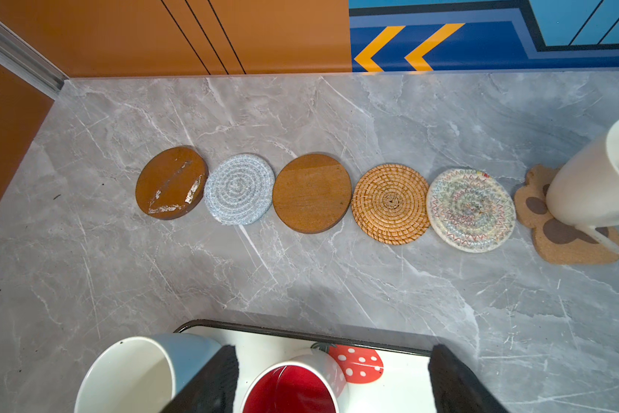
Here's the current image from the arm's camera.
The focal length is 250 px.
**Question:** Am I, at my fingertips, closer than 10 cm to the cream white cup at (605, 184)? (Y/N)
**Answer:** N

